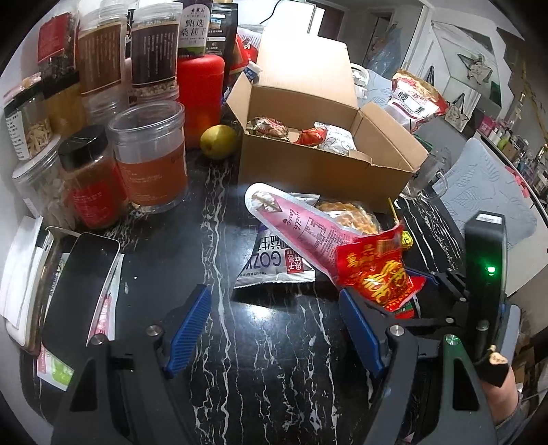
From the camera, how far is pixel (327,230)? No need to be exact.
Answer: 7 inches.
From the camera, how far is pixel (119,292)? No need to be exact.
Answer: 6 inches.
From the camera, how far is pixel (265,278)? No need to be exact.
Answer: 7 inches.
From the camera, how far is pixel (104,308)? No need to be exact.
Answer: 6 inches.
